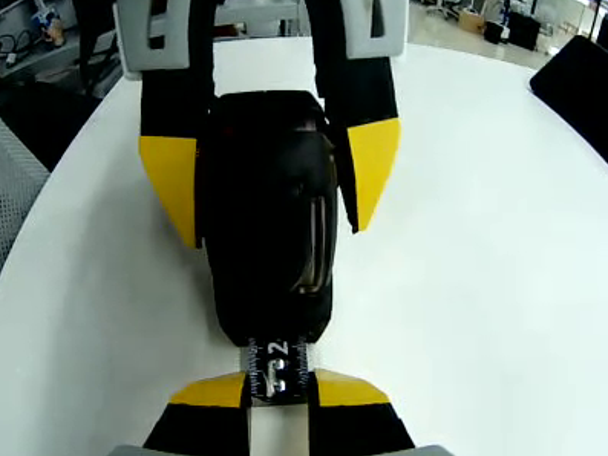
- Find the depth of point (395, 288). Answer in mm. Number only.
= 157
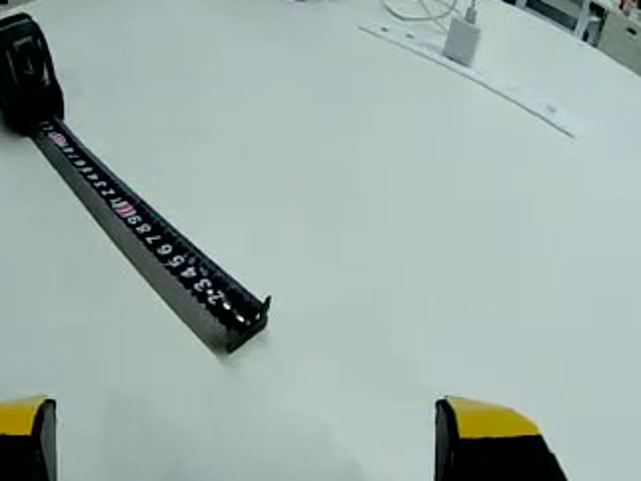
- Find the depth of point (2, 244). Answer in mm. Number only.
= 193
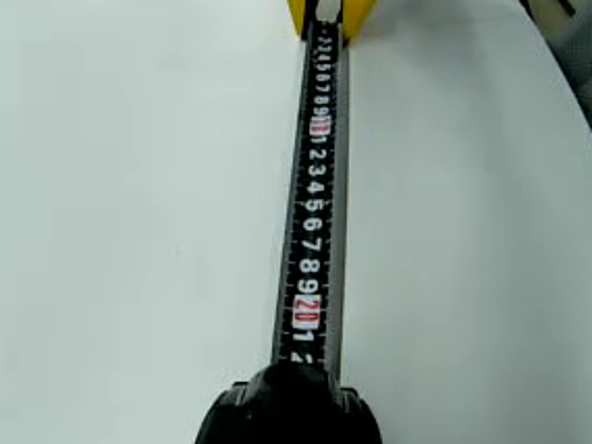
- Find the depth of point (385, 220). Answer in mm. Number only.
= 206
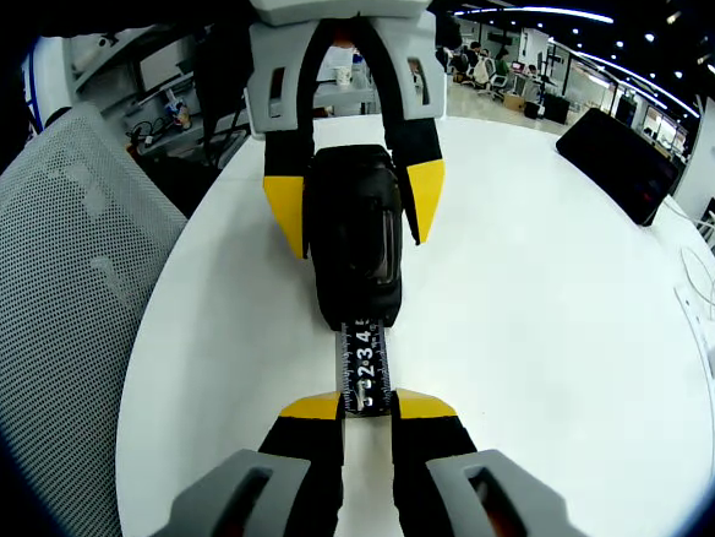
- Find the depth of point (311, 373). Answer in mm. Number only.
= 134
